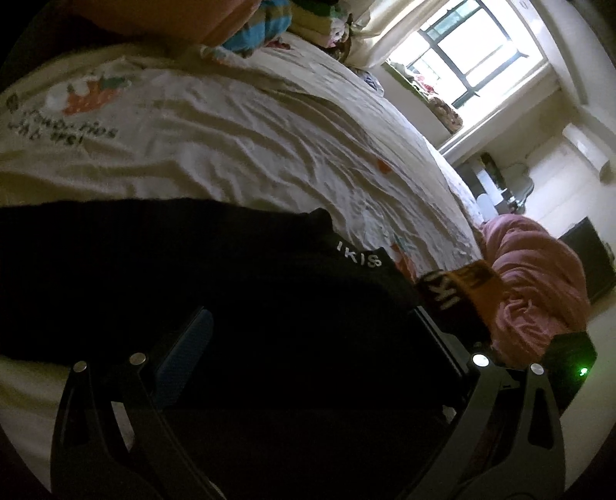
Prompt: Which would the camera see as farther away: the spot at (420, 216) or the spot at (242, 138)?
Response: spot at (420, 216)

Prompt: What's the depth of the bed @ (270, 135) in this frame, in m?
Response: 0.342

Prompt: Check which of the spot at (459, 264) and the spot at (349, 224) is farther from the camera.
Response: spot at (459, 264)

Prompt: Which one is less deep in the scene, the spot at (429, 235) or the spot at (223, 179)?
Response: spot at (223, 179)

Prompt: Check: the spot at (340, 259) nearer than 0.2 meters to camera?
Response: no

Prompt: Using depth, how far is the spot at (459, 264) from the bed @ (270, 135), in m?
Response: 0.604

